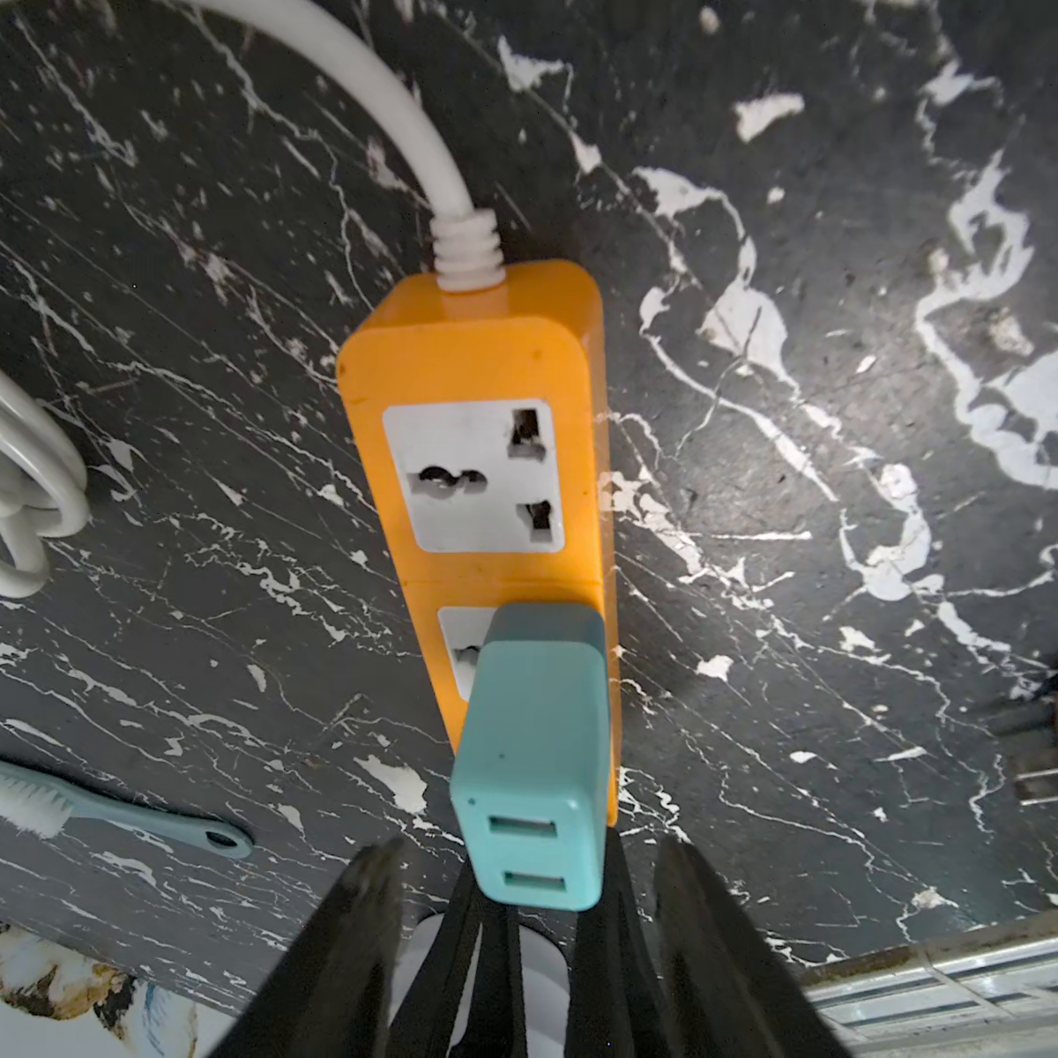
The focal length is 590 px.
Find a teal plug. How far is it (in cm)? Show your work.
Location: (528, 784)
Endpoints: (460, 747), (610, 760)
Apparent size = sqrt((610 - 460)**2 + (760 - 747)**2) = 151 px
Actual size ~ 2.7 cm
Depth = focal length * actual size / apparent size = 590 * 2.7 / 151 = 10.5 cm
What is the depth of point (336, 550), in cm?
18.0
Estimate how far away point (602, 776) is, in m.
0.109
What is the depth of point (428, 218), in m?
0.122
